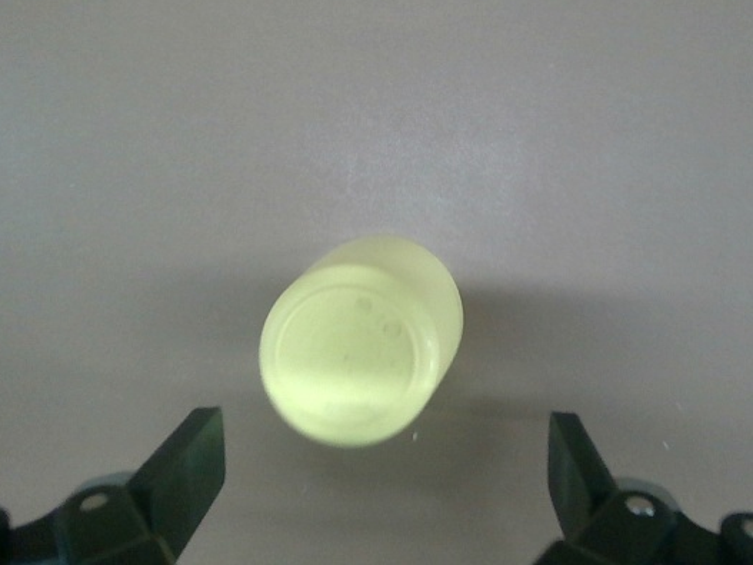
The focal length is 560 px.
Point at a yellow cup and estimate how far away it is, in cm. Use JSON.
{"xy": [359, 344], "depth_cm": 16.7}
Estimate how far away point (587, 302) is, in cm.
24.6
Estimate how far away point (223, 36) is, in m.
0.255
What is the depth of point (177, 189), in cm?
25.4
